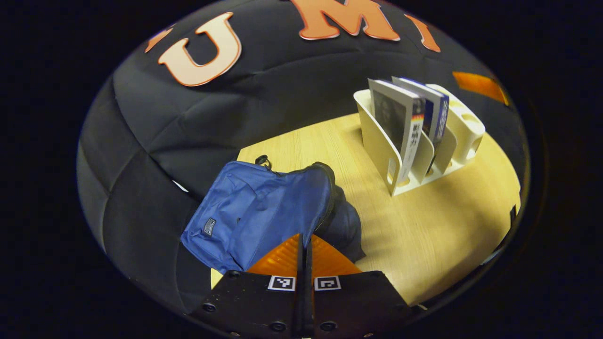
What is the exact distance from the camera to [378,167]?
36.0 cm

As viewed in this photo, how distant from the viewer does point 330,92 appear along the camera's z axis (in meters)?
0.462

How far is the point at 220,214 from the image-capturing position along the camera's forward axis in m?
0.302

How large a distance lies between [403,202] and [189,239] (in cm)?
52.4

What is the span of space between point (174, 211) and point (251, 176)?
527 mm

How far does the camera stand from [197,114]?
1.450 feet

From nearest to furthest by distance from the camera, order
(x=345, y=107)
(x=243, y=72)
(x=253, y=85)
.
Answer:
(x=243, y=72) → (x=253, y=85) → (x=345, y=107)

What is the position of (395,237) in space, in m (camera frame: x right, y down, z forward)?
(0.200, 0.153, 0.247)

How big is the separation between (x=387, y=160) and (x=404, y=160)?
0.129 feet

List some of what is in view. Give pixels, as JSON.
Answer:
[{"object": "schoolbag", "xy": [254, 212]}]

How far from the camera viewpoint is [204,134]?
1.743 ft

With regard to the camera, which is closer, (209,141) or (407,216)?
(407,216)

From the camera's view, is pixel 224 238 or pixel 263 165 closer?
pixel 224 238

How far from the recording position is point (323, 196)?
0.160 metres

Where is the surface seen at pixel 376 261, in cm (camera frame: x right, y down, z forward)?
(15.2, 20.3, 22.8)

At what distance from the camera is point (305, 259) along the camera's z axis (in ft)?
0.312

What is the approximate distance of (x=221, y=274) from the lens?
278 millimetres

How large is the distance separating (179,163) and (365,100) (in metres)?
0.806
